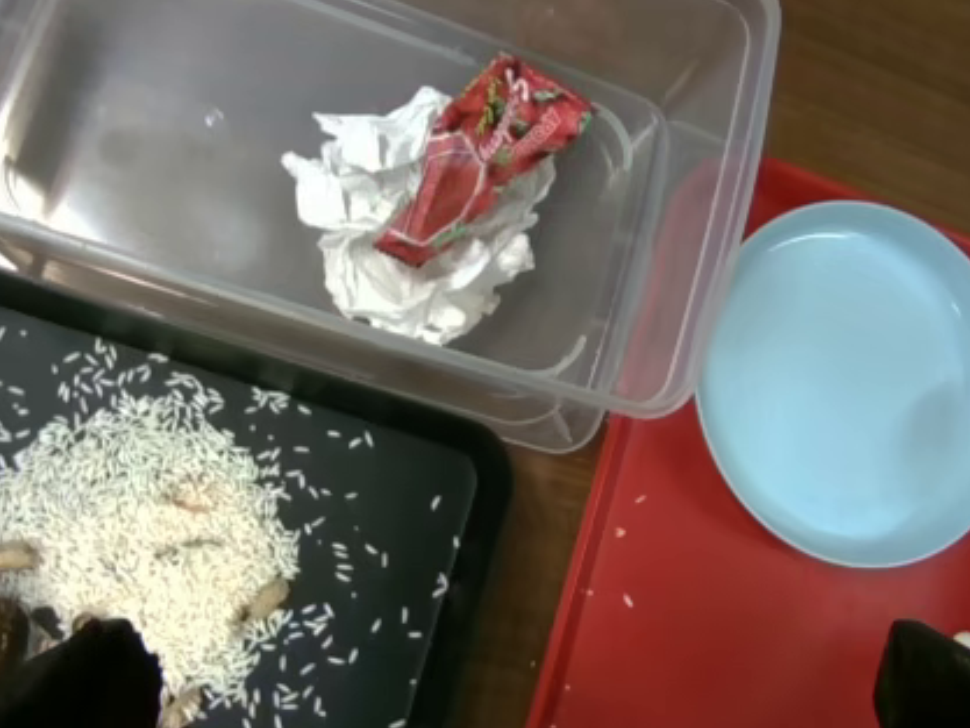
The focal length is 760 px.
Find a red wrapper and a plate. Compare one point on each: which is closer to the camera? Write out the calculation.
Red wrapper: pixel (512, 119), depth ≈ 35.2 cm
Plate: pixel (859, 391), depth ≈ 39.4 cm
Depths: 35.2 < 39.4
Closer: red wrapper
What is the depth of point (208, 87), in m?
0.350
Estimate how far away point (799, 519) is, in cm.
37.7
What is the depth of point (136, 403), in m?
0.326
